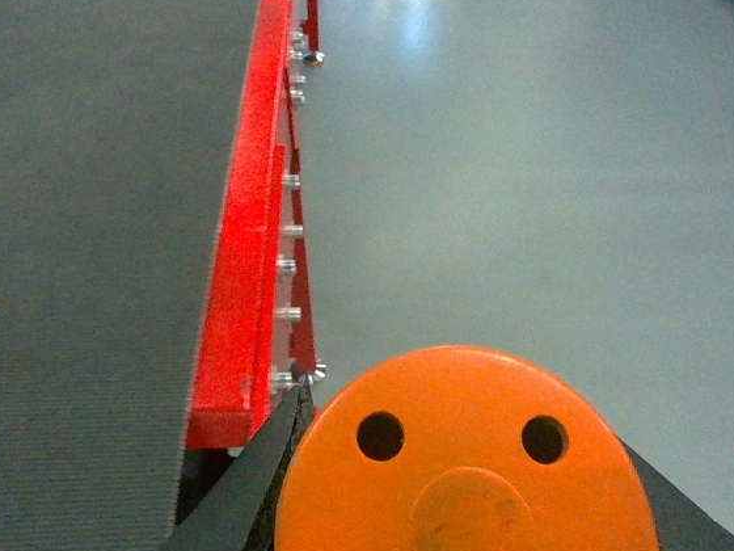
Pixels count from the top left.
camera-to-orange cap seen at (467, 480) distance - 6.2 centimeters
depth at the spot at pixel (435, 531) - 6.0 centimeters
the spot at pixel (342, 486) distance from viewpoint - 6.4 centimeters
